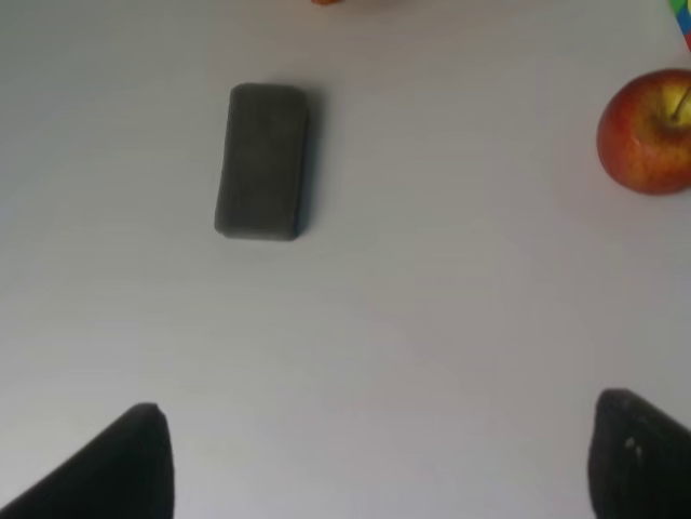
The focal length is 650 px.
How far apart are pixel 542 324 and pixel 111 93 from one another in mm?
358

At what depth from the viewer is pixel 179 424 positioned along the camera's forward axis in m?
0.45

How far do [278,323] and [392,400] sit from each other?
9.4 centimetres

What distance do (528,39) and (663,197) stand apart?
145 millimetres

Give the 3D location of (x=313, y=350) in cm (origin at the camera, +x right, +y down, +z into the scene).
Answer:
(-2.6, 6.0, 44.8)

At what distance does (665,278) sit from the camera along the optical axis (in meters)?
0.44

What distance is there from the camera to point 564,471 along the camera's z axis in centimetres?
41.8

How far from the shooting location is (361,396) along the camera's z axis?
0.44 m

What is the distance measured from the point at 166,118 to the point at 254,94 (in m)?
0.08

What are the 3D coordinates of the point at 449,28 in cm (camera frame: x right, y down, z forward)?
(7.2, -17.2, 48.2)

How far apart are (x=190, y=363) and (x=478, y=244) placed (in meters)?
0.21

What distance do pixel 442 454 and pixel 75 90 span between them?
38.0cm

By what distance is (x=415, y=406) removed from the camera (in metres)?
0.43

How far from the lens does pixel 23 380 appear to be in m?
0.46

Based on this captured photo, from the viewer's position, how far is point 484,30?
47.9 cm

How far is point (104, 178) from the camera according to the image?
48.8cm

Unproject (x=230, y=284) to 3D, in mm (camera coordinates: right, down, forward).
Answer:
(-86, 15, 464)

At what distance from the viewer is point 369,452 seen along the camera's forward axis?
43.0 cm
